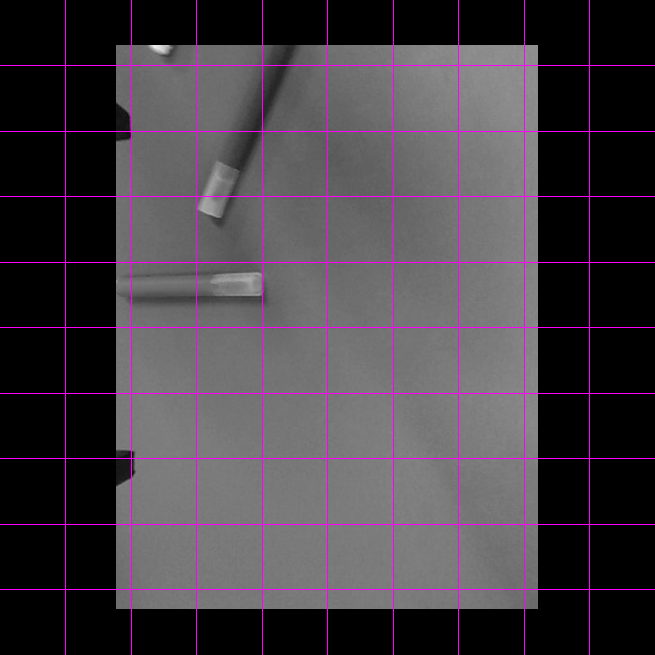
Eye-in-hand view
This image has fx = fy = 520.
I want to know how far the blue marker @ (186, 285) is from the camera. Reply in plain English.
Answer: Approximately 36.4 centimetres.
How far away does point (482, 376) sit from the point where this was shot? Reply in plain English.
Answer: It's 28.3 centimetres away.
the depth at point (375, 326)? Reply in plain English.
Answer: About 31.1 centimetres.
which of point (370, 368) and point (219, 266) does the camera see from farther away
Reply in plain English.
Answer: I think point (219, 266).
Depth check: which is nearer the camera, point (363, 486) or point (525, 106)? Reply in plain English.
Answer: It's point (525, 106).
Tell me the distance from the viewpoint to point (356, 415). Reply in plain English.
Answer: The camera is 31.8 centimetres from point (356, 415).
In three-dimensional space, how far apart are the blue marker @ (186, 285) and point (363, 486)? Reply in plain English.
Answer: 18.1 centimetres or so.
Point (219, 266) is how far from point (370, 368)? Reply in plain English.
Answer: ~13.2 centimetres
